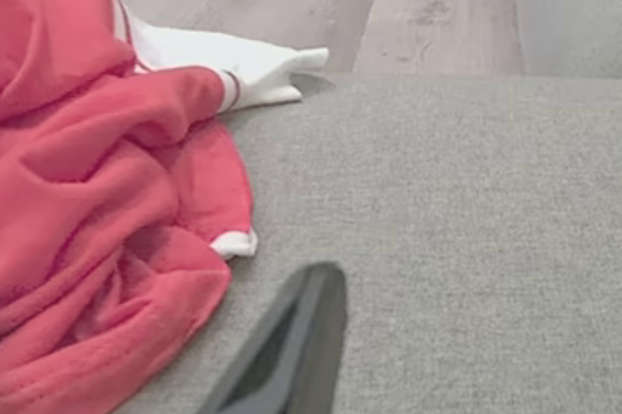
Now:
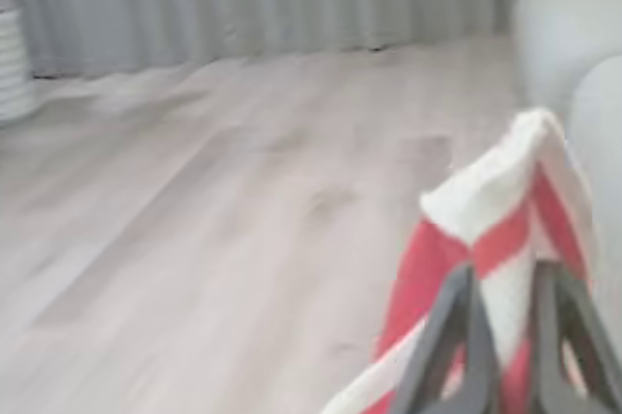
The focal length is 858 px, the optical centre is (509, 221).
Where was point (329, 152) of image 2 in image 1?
out of view
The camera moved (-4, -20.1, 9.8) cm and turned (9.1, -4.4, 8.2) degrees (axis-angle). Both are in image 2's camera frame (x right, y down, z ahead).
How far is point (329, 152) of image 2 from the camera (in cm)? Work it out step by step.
Same point in image 1: out of view, so can't triangulate
Depth ~ 225.6 cm
